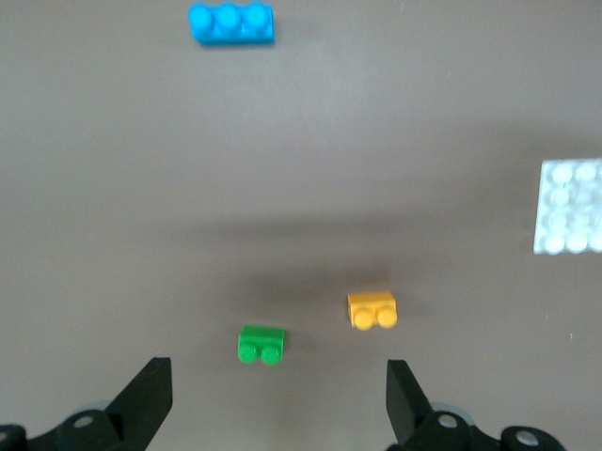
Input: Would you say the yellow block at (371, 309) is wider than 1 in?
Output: Yep
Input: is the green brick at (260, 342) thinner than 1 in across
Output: Nope
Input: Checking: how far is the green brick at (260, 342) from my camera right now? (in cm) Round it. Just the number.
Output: 51
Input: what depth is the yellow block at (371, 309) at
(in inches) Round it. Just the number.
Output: 19
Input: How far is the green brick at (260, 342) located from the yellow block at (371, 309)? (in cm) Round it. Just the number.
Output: 16
